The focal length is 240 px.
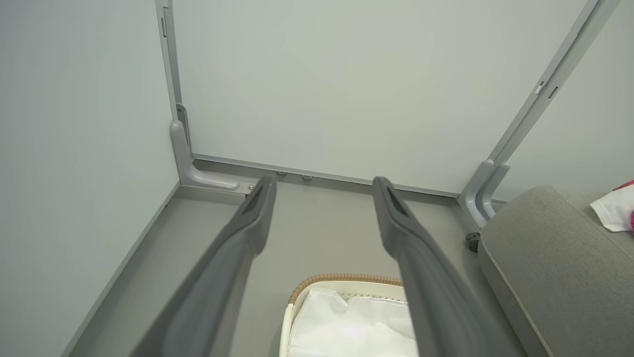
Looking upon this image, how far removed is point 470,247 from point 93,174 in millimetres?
961

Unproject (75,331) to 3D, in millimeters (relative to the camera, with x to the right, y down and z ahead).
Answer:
(-377, 251, 346)

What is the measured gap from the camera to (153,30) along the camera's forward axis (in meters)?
0.44

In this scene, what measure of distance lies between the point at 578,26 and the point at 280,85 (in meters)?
0.78

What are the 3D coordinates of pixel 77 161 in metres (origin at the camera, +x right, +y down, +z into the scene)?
(-0.331, -0.011, 0.317)

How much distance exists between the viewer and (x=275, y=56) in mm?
596

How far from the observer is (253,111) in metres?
0.68

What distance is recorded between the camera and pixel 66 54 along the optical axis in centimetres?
27.4

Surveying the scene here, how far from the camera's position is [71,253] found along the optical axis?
1.079 ft

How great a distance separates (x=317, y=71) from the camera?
620 mm

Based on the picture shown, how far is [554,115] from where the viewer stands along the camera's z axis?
2.315 feet

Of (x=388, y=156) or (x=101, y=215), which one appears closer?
(x=101, y=215)

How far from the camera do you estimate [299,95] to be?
2.152 feet

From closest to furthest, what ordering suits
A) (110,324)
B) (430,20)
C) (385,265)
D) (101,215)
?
(101,215) → (110,324) → (430,20) → (385,265)

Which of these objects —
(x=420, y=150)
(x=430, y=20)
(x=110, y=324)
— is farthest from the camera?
(x=420, y=150)

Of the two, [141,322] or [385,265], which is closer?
[141,322]

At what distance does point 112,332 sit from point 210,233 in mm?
270

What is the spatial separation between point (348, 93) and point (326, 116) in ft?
0.28

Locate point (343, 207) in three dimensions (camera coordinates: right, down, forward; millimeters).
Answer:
(86, 123, 815)

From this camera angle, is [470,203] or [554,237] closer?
[554,237]

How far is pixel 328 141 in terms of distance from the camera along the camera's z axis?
74.2 centimetres

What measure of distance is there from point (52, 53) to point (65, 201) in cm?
18.6

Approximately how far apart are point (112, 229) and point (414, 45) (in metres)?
0.75
